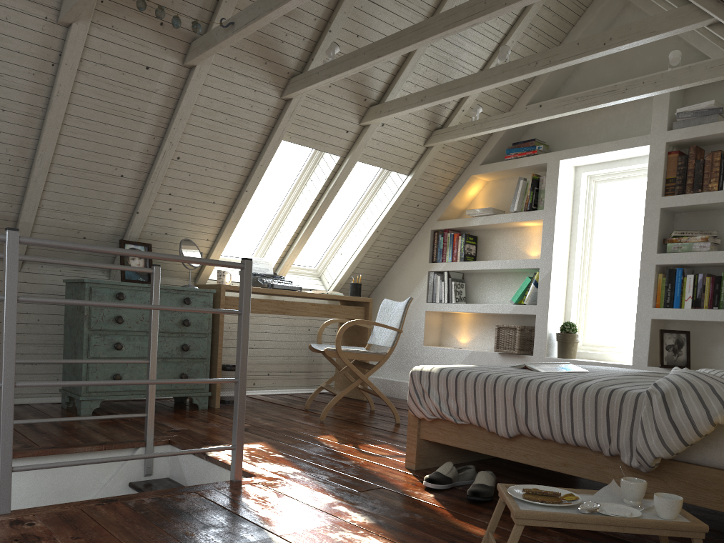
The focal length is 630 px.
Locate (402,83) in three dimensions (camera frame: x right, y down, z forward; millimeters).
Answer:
(245, -1139, 4042)

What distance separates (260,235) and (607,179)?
252 centimetres

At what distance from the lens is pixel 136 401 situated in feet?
13.6

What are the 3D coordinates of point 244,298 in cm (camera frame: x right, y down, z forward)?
(-43, 10, 230)

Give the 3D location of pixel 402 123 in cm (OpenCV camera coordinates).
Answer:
(27, -97, 434)

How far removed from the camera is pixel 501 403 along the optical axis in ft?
7.33

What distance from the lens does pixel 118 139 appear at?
3519 mm

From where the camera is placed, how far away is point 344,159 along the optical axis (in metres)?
4.33

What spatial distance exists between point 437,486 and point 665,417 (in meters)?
0.88

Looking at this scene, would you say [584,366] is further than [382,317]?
No

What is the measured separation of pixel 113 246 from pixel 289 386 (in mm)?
1784

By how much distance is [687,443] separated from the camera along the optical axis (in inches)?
66.3

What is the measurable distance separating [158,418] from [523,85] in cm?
329

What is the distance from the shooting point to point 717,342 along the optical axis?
363 centimetres

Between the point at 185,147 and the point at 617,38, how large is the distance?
231 centimetres

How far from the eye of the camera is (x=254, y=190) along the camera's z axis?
13.6 ft

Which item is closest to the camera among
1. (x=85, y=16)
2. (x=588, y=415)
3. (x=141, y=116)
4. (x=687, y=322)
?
(x=588, y=415)

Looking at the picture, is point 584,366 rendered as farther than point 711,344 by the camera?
No

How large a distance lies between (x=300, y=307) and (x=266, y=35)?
1813mm

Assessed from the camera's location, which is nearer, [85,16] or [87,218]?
[85,16]

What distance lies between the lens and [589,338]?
4.40m

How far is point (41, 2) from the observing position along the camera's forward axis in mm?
2911

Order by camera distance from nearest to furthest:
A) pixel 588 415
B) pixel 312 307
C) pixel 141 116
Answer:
pixel 588 415 < pixel 141 116 < pixel 312 307
